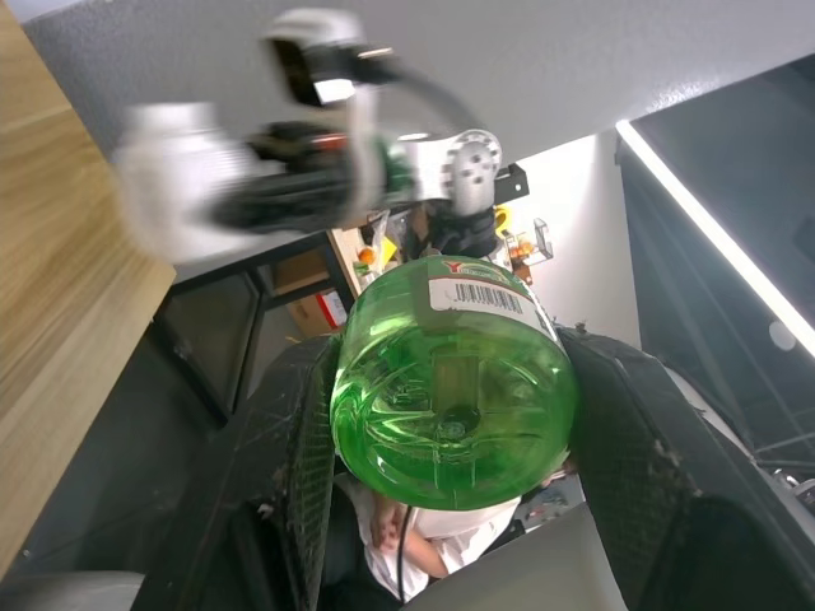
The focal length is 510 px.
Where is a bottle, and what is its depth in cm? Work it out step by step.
Position in the image: (453, 400)
Opposite edges: (339, 363), (574, 406)
Size in pixels = sqrt((574 - 339)**2 + (406 - 363)**2) = 239 px
Actual size ~ 4.0 cm
Depth = focal length * actual size / size in pixels = 510 * 4.0 / 239 = 8.5 cm
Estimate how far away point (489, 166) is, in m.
0.37
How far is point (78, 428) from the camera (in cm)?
35.1
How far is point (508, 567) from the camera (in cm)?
25.6
